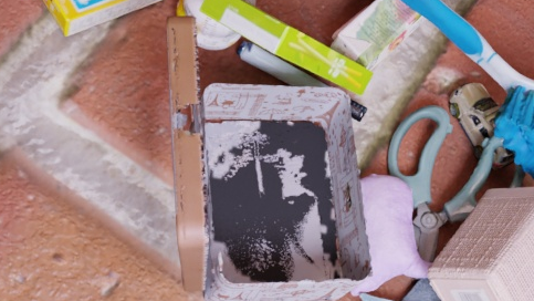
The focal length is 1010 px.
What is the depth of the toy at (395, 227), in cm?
90.2
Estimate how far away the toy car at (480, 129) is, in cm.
98.3
